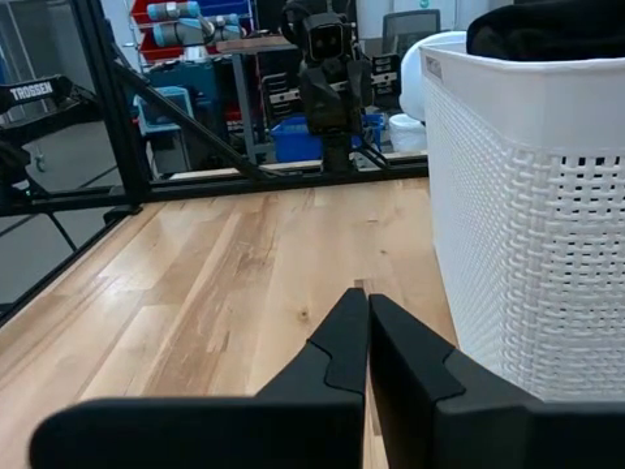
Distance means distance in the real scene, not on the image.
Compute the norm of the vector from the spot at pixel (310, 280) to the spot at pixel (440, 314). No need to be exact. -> approx 144 millimetres
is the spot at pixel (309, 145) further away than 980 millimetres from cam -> yes
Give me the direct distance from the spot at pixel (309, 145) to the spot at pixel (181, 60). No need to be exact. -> Straight line: 1094 millimetres.
